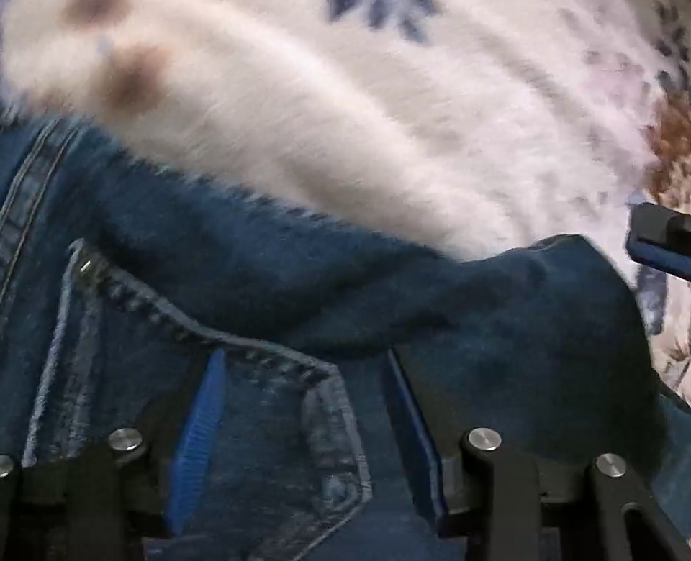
[request] Which has the lower depth value, the spot at (132,65) or the spot at (68,193)? Reply in plain English.
[reply] Of the spot at (68,193) and the spot at (132,65), the one nearer the lens is the spot at (68,193).
[request] How far does the camera sit from the spot at (116,329)? A rough figure will do. Reply in plain English.
[reply] From the viewpoint of this photo, the spot at (116,329) is 118 mm away.
[request] I need to know: is the spot at (661,340) over 500 mm from the camera? Yes or no?
[reply] No
[request] What's the z-distance of the spot at (368,352) from the camera? A rough figure will do. Reply in plain English.
[reply] The distance between the lens and the spot at (368,352) is 156 mm.
[request] How much distance separates the camera from the spot at (248,123)? A rough figure will do. Reply in plain English.
[reply] Looking through the camera, the spot at (248,123) is about 146 mm away.
[request] distance from the spot at (116,329) to the spot at (368,352)? A rough figure will do. Reply in plain English.
[reply] Taking depth into account, the spot at (116,329) and the spot at (368,352) are 86 mm apart.
